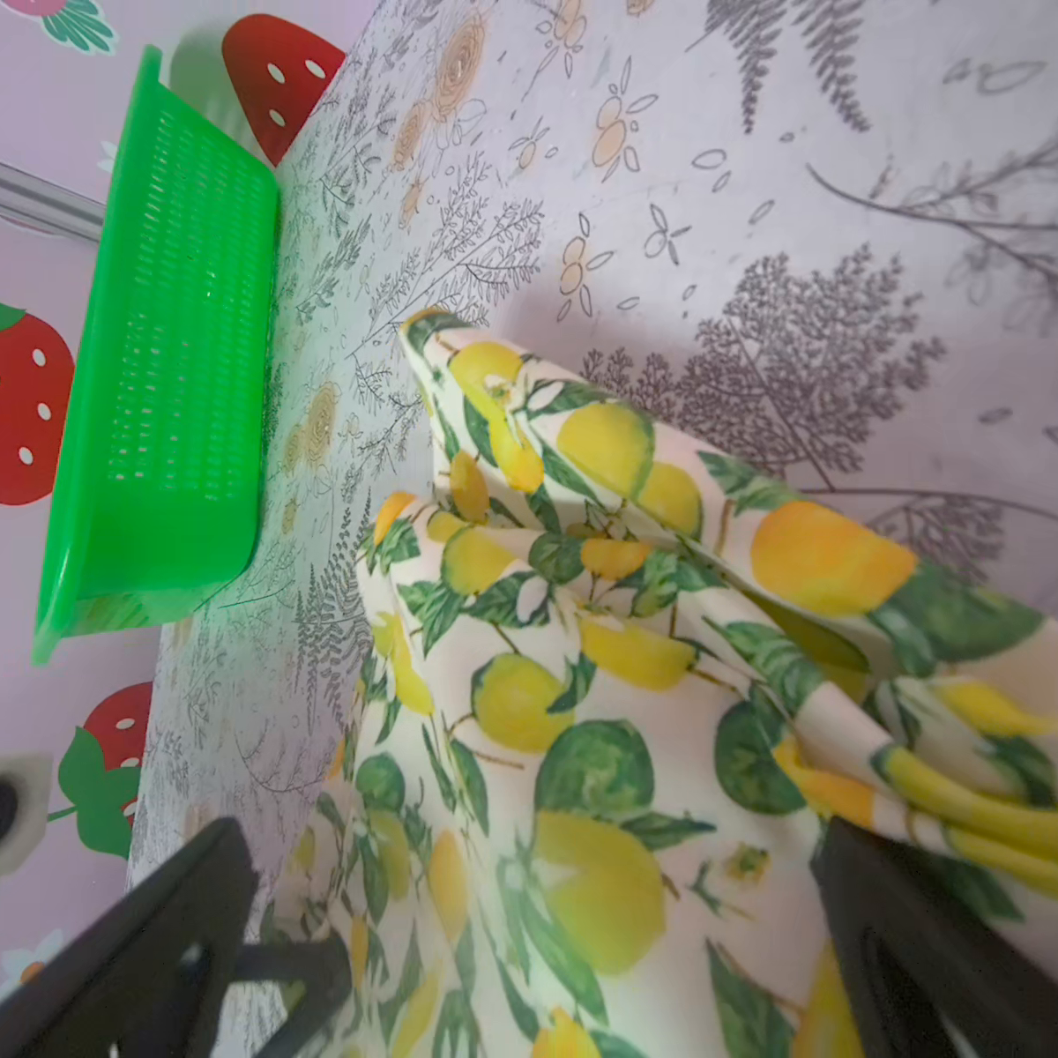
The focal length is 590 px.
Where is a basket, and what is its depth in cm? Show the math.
Position in the image: (156, 482)
Opposite edges: (80, 353), (264, 379)
Size in pixels = √((264 - 80)² + (379 - 353)²) = 186 px
Actual size ≈ 10.6 cm
Depth = focal length × actual size / size in pixels = 590 × 10.6 / 186 = 33.6 cm
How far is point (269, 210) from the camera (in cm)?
45.0
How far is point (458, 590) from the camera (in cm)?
14.7
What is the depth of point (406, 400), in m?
0.252
